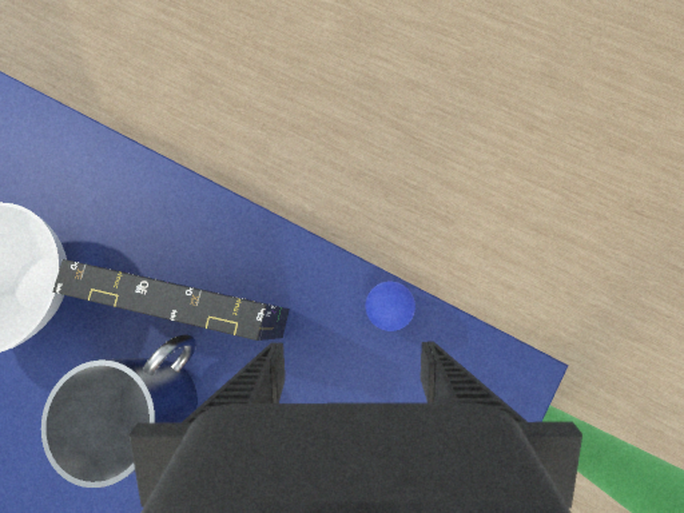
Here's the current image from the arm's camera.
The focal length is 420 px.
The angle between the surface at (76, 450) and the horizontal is 88°.
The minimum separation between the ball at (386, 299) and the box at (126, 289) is 3 in.
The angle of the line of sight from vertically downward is 11°.
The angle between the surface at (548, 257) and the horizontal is 0°.
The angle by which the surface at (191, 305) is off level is 0°.
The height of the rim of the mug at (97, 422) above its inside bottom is 3 in.
